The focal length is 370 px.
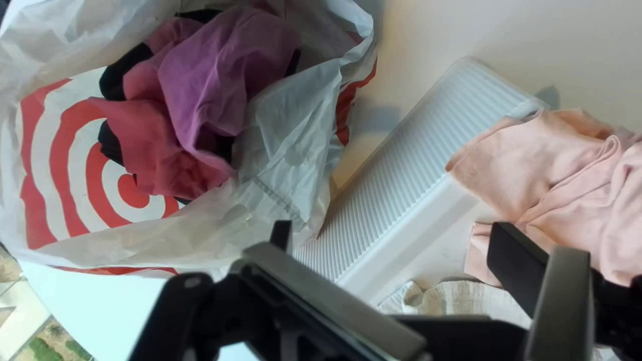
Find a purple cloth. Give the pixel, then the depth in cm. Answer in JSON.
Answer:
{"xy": [210, 79], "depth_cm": 31.8}

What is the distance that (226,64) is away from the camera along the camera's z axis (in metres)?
0.328

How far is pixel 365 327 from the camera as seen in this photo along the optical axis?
81 millimetres

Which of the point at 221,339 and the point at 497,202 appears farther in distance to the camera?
the point at 497,202

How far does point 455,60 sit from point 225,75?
0.264m

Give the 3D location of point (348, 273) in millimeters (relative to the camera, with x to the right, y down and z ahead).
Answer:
(25, 88, 357)

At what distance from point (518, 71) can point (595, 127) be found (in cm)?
20.0

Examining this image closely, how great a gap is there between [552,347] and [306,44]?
405 mm

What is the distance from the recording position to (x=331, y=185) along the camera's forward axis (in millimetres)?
498

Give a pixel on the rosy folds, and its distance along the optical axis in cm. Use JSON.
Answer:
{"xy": [155, 150], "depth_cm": 38.2}

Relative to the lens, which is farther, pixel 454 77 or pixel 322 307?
pixel 454 77

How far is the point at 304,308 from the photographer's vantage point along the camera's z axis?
8.8cm

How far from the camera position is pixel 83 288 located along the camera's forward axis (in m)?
0.607

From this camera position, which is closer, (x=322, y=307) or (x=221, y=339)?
(x=322, y=307)

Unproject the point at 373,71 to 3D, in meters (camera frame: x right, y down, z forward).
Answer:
(0.061, -0.132, 0.436)

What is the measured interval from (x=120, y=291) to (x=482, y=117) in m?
0.603

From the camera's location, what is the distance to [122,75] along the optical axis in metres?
0.362

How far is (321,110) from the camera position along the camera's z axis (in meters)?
0.385

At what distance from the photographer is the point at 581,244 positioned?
0.301m
